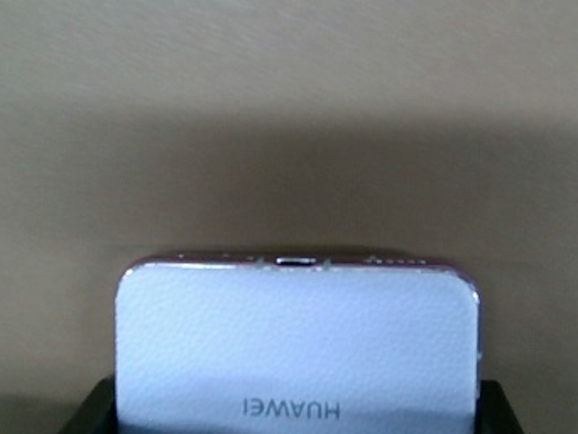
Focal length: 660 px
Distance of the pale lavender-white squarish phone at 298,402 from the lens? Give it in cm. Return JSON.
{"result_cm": 13.1}
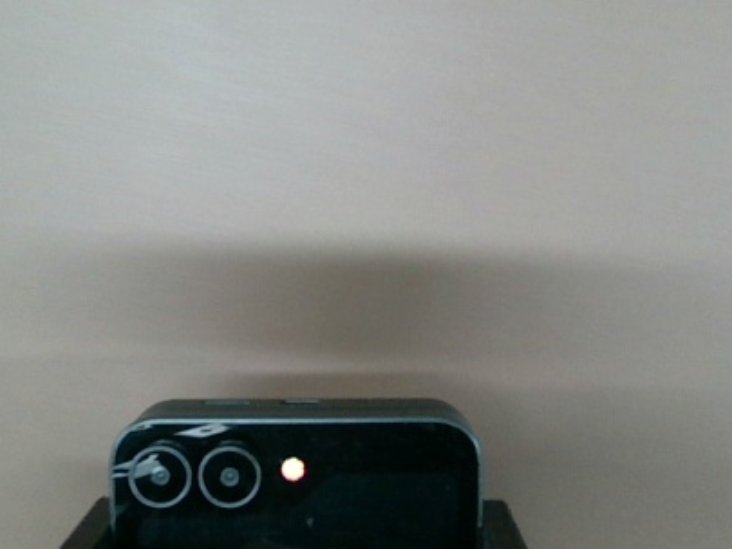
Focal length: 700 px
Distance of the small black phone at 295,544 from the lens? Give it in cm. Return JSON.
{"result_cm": 14.2}
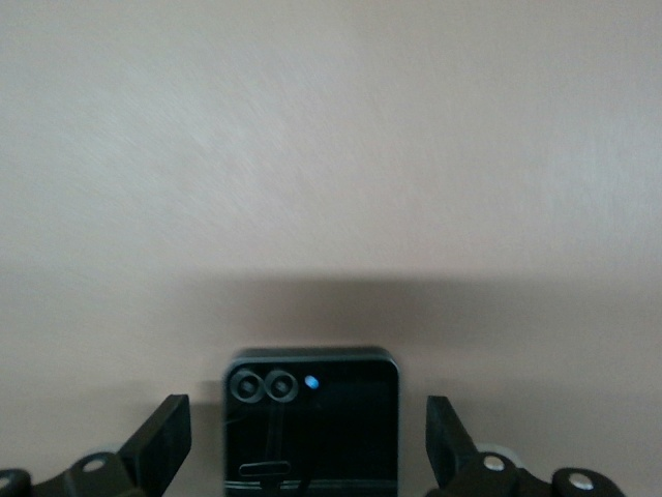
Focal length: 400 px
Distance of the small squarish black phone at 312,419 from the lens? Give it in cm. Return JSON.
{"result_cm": 16.2}
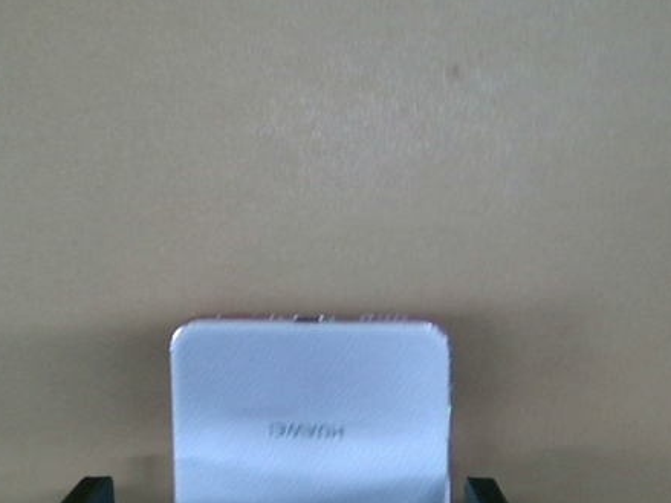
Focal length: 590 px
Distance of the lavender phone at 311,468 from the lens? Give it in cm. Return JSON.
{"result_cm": 15.4}
